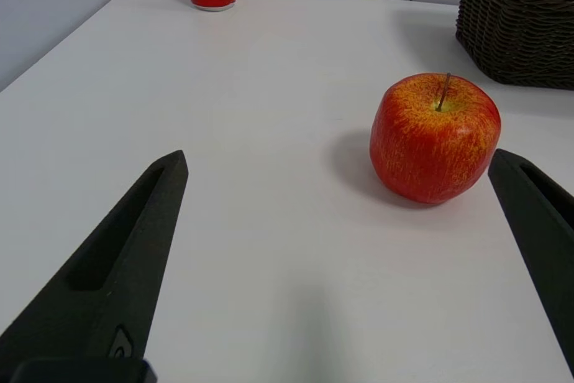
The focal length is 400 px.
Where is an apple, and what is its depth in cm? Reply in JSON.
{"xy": [434, 138], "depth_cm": 22.3}
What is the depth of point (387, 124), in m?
0.241
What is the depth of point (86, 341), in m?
0.063
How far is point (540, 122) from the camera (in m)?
0.354
